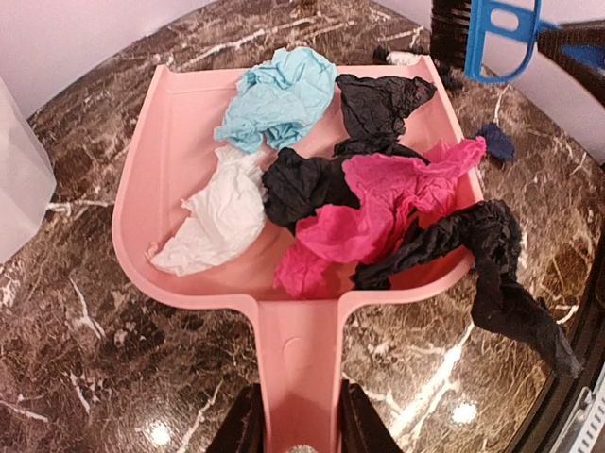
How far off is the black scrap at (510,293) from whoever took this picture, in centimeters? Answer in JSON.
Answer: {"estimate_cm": 7.8}
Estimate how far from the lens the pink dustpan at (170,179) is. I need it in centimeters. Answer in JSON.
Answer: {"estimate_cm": 13.8}
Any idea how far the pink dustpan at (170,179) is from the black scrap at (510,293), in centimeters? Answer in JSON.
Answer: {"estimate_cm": 13.9}
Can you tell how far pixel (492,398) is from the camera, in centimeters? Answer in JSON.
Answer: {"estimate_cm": 22.8}
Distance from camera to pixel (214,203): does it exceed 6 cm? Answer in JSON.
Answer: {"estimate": true}
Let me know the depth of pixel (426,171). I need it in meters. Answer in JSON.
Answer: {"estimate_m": 0.093}
